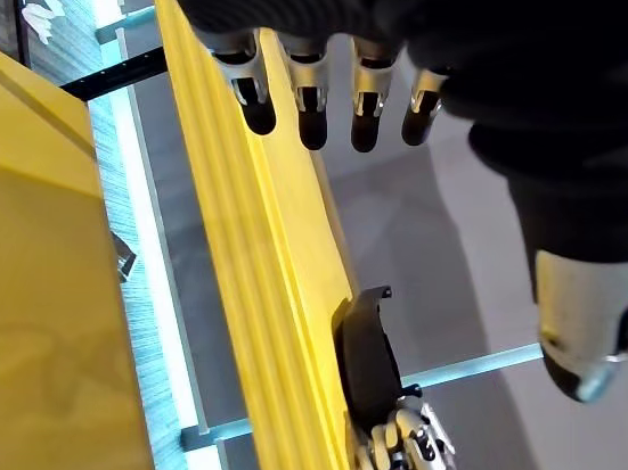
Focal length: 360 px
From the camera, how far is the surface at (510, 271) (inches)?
The surface at (510, 271) sits about 30.2 inches away.
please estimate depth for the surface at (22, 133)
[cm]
I'd estimate 57.6 centimeters.
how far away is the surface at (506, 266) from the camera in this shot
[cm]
The surface at (506, 266) sits about 77.1 centimeters away.
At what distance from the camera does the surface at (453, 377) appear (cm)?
The camera is 76.8 centimeters from the surface at (453, 377).
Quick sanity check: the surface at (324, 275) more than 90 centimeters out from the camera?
No.
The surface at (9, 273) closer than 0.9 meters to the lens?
Yes.
